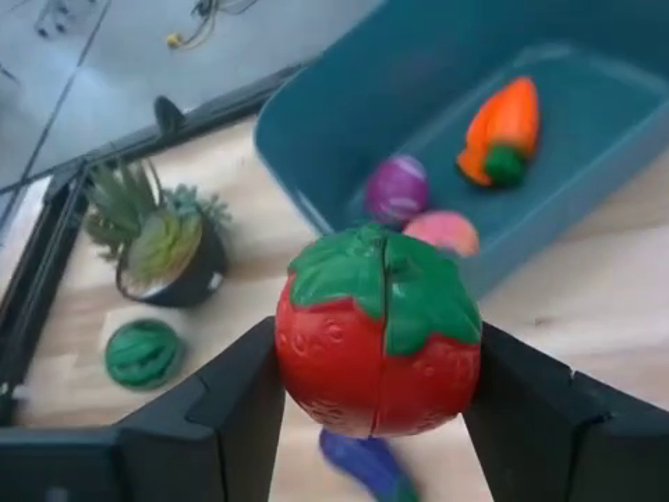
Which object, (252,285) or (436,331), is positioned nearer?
(436,331)

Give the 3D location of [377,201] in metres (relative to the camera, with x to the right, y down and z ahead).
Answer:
(0.031, -0.037, 0.337)

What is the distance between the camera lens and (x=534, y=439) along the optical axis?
0.069m

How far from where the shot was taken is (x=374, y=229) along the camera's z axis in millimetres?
90

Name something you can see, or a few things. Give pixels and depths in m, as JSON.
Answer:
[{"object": "orange carrot", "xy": [501, 133], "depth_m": 0.329}, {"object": "purple toy", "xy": [396, 184], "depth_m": 0.331}, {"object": "green leaf cap", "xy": [425, 290], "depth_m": 0.082}]

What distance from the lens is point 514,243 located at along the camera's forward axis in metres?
0.260

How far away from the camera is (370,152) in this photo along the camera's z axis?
0.386 metres

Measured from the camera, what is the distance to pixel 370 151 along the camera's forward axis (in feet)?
1.263

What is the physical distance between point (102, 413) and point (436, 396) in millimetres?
425

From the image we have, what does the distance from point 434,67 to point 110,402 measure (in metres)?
0.414

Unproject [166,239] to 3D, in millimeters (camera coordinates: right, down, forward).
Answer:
(-138, -10, 368)

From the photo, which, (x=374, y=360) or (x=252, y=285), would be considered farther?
(x=252, y=285)

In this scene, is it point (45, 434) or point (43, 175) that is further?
point (43, 175)

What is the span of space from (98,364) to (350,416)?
0.447 meters

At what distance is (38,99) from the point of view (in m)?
3.530

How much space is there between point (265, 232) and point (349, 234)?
1.162ft

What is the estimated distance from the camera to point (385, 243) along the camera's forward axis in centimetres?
8.7

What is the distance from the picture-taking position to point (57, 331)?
0.504 meters
